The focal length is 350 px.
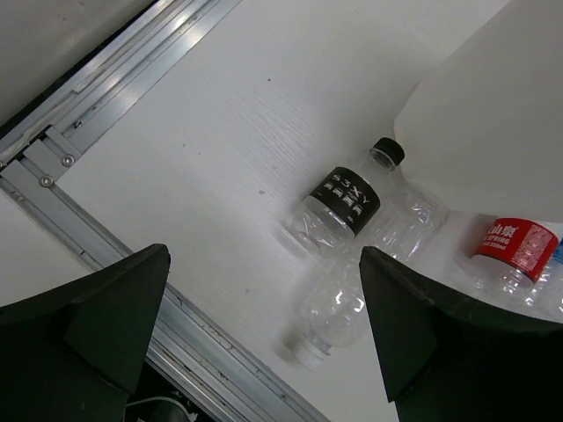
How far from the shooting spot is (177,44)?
35.7 centimetres

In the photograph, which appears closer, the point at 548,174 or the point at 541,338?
the point at 541,338

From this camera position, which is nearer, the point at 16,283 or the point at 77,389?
the point at 77,389

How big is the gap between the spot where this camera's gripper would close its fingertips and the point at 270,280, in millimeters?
223

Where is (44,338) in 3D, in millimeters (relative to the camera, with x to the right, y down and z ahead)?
(-49, 26, 73)

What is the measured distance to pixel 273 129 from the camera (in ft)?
1.21

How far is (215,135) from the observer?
0.36 metres

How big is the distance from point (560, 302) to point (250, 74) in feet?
1.51

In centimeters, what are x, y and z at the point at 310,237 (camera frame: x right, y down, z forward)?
(3.4, 2.2, 32.7)

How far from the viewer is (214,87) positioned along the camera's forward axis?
36.0cm

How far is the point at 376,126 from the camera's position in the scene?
386 millimetres

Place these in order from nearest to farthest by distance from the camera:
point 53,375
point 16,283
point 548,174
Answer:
point 53,375, point 548,174, point 16,283

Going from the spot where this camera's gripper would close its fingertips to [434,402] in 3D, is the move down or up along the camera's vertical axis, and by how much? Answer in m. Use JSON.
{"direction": "down", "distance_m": 0.027}

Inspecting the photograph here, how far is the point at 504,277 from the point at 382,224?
0.14 m

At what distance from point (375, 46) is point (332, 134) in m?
0.11

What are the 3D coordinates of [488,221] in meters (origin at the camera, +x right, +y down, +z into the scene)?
(0.254, 0.008, 0.407)

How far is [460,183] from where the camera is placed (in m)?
0.30

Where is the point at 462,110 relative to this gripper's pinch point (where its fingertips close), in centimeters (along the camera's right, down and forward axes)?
(14.3, -9.3, 10.3)

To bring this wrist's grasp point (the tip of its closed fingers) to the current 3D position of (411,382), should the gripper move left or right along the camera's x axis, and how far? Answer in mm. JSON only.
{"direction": "right", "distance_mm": 42}

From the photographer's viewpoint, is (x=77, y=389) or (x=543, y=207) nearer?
(x=77, y=389)

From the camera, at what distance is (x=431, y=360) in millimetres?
80

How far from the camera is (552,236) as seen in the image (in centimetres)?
35.4

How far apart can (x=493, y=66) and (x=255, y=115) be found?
21.9 centimetres

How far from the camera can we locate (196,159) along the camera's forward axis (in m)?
0.36

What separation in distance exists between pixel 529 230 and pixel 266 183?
27.8 centimetres

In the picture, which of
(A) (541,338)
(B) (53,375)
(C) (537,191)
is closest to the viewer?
(A) (541,338)

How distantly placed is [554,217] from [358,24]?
277 millimetres
